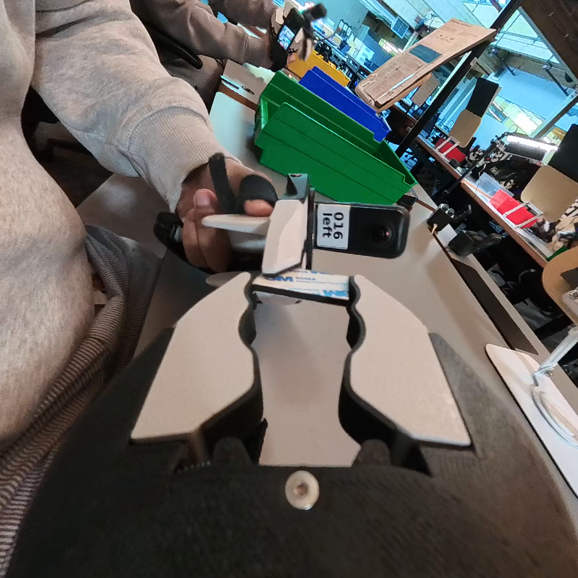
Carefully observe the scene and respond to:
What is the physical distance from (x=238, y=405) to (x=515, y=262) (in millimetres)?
2193

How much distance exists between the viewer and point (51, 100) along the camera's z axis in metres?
0.26

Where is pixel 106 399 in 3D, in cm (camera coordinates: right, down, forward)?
(-4.4, 2.7, 7.2)

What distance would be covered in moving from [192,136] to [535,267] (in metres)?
2.09

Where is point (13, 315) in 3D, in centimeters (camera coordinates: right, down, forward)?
(-17.3, 1.7, 19.0)

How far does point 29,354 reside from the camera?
188 millimetres

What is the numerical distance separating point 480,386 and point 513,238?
2103 millimetres

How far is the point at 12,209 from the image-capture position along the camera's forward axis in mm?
196

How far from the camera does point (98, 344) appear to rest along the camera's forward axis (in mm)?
245

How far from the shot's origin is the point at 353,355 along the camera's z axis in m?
0.08

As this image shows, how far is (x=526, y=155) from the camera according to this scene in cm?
185.2

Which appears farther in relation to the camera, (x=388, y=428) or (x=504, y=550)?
(x=388, y=428)

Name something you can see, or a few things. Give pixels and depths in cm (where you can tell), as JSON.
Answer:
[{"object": "blue bin", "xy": [342, 100]}, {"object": "thin flat strip", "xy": [300, 284], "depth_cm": 12.7}, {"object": "grey tabletop", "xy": [441, 306], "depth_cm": 47.4}]

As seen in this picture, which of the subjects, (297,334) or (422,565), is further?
(297,334)

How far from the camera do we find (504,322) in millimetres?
564

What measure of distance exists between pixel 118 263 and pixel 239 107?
0.49 metres

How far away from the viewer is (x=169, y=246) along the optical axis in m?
0.22
